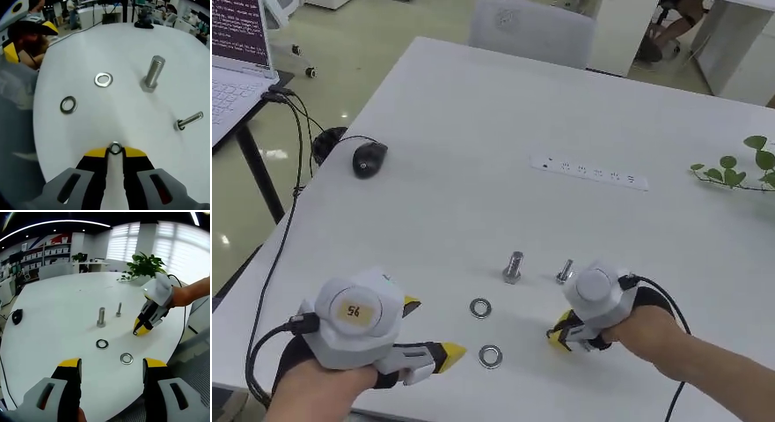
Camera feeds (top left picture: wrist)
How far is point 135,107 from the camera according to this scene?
0.145 m

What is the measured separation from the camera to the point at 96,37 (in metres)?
0.275

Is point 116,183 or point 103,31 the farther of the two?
point 103,31

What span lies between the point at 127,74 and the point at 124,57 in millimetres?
63

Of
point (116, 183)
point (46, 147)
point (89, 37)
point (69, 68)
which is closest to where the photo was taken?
point (116, 183)

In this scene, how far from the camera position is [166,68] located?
177 mm

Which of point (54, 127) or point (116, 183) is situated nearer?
point (116, 183)

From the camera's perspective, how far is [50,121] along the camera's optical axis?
0.502ft

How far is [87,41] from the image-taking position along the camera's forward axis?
265mm

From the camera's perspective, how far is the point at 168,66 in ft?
0.590

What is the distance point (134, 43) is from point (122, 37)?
2.14 inches

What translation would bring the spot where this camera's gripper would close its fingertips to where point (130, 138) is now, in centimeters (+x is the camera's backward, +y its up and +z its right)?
(-0.2, 1.6, 2.4)

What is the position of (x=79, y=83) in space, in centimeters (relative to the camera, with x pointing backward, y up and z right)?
(-18.0, 4.3, -5.1)

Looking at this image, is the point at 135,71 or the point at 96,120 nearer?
the point at 96,120

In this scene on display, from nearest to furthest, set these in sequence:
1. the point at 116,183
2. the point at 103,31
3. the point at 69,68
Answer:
the point at 116,183 → the point at 69,68 → the point at 103,31

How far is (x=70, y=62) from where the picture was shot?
0.715 feet

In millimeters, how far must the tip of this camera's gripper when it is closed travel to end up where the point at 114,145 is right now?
6

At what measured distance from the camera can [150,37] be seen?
25.9 centimetres

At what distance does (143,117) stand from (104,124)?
62 mm

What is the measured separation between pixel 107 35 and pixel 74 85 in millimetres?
248

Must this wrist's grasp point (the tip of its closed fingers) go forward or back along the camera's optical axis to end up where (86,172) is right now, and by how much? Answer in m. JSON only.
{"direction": "back", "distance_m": 0.068}

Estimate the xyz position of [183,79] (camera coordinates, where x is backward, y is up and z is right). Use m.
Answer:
(-0.160, 0.066, 0.188)

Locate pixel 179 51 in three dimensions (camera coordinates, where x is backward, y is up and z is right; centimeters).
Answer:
(-21.6, 20.6, 27.1)

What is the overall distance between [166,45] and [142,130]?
326 mm

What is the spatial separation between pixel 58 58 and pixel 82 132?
241 millimetres

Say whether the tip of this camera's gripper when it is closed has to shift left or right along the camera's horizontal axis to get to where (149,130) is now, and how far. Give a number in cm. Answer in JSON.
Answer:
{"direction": "right", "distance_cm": 5.4}

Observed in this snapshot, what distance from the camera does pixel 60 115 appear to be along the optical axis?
0.509ft
